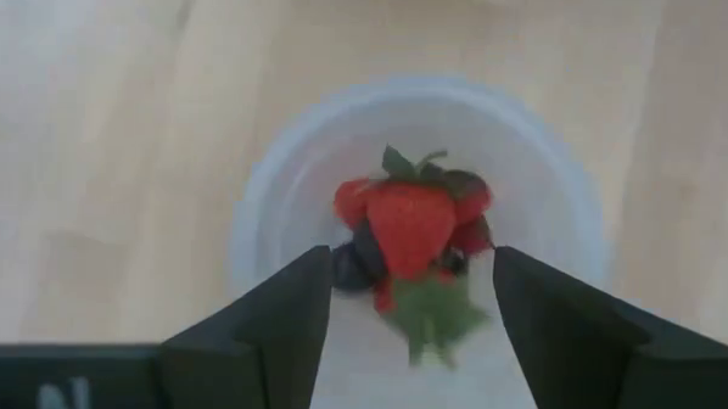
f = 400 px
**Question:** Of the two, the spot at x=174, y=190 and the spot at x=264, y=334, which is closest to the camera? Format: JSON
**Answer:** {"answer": "spot at x=264, y=334"}

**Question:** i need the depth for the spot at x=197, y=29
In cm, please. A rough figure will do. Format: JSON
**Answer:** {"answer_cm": 19}

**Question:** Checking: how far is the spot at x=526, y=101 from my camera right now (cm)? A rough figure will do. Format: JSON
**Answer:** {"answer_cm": 19}

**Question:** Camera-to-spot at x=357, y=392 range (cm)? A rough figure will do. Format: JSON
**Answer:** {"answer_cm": 19}

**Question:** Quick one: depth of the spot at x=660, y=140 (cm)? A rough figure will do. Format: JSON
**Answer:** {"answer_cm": 19}

